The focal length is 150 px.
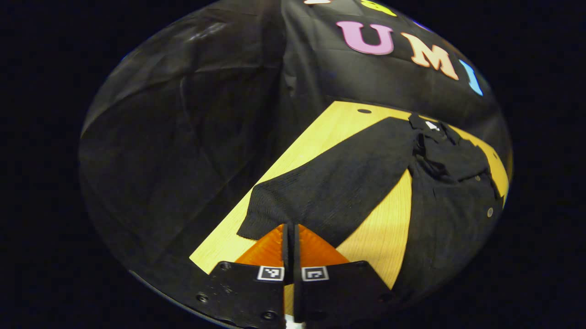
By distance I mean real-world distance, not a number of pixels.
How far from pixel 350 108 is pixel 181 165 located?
0.567 m

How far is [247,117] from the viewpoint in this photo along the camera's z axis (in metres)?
0.440

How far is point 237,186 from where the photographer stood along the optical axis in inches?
17.40

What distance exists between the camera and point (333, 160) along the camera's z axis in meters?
0.215

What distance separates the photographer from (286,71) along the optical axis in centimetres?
61.9

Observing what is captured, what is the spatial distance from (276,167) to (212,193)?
0.256 meters

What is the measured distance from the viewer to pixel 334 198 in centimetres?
16.2

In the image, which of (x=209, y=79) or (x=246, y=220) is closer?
(x=246, y=220)

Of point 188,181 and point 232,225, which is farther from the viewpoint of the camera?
point 188,181

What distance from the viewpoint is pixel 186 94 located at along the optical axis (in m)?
0.221

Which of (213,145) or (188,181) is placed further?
(213,145)

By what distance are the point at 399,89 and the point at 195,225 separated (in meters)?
1.044

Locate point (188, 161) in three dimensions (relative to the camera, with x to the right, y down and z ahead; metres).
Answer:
(-0.247, -0.011, 0.280)

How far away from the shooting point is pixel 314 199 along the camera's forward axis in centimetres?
16.2

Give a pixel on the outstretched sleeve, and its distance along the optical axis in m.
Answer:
(329,187), 0.174 m

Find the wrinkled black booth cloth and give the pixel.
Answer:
(183, 137)

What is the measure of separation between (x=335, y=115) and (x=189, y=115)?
396mm

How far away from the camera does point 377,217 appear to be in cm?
13.2

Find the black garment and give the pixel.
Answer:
[448,182]

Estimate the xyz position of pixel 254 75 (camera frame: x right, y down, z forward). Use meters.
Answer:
(-0.137, -0.366, 0.406)

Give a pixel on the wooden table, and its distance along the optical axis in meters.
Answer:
[380, 238], 0.112 meters
